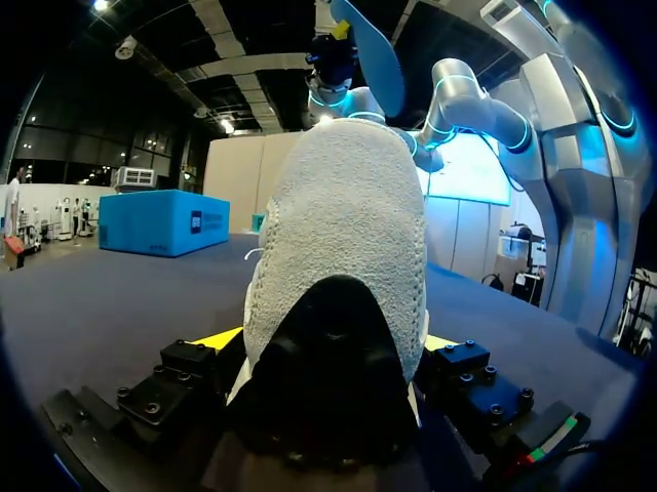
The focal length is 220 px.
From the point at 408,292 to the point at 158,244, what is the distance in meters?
0.483

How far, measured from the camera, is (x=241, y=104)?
4.884 m

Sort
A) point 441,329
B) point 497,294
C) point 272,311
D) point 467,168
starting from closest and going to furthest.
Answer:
point 272,311 < point 441,329 < point 497,294 < point 467,168

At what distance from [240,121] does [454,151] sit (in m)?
6.430

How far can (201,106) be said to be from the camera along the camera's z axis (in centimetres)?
462.8

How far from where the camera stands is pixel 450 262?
2257 mm

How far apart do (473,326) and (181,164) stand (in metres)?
7.498

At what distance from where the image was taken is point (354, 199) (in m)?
0.068

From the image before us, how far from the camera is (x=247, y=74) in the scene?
3592 mm

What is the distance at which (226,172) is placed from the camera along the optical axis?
94.02 inches

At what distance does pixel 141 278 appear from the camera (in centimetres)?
22.6

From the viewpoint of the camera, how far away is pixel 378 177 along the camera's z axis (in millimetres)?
70

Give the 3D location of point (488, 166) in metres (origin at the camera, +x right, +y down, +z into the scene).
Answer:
(1.433, -0.751, 1.425)

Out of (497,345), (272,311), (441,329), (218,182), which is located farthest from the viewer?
(218,182)

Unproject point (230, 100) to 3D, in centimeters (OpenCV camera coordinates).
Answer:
(-277.4, -433.4, 469.9)

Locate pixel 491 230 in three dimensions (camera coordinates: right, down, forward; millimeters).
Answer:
(2123, -270, 2207)

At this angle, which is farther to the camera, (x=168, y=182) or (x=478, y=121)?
(x=168, y=182)

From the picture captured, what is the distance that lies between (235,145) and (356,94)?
2450mm

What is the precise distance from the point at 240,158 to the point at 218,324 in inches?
105.59

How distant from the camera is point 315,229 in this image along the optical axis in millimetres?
66

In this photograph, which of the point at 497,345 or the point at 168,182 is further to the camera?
the point at 168,182

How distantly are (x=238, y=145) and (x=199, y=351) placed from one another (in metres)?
2.854

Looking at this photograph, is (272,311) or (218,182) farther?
(218,182)
